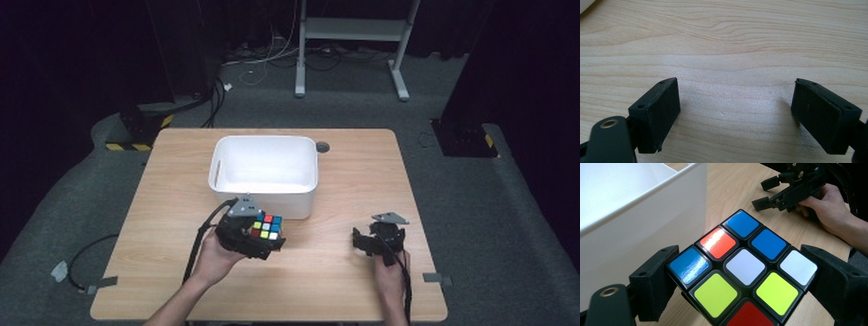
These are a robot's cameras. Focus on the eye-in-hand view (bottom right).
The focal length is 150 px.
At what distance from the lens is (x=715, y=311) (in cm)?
6.4

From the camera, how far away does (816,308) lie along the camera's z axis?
0.730 feet

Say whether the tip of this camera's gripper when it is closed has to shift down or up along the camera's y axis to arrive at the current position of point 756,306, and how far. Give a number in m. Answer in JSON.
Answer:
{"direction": "down", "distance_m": 0.020}

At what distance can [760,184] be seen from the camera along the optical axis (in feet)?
1.251

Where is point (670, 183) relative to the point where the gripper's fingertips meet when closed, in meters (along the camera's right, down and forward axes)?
(-0.055, -0.059, 0.010)

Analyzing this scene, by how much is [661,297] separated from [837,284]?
8.3 cm

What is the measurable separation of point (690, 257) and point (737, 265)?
0.024 metres

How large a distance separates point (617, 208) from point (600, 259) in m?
0.042

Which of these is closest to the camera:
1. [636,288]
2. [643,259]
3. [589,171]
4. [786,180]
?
[636,288]

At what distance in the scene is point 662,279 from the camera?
7.4cm

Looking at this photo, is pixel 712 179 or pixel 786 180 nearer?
pixel 786 180

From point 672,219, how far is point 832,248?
0.308 m

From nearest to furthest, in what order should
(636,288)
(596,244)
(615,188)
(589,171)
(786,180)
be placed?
(636,288), (596,244), (589,171), (615,188), (786,180)

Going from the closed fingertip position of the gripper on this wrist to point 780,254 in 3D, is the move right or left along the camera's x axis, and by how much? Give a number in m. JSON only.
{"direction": "right", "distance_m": 0.020}

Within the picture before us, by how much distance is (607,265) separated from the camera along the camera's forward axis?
0.117m

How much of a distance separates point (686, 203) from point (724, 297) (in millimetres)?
123

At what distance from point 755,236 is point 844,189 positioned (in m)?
0.286

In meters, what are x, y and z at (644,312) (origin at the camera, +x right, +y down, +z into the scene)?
(-0.036, 0.031, 0.067)

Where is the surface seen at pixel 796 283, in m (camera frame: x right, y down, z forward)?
(0.035, 0.018, 0.070)

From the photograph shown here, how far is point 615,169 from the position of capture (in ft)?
0.778

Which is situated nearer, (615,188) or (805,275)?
(805,275)

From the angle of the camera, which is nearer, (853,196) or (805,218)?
(853,196)

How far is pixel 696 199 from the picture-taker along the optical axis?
0.174m

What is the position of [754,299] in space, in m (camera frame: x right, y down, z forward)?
(0.014, 0.025, 0.066)

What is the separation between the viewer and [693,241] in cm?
23.9

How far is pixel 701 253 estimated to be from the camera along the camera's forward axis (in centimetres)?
7.8

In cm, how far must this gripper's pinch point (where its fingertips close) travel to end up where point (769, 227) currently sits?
21.2
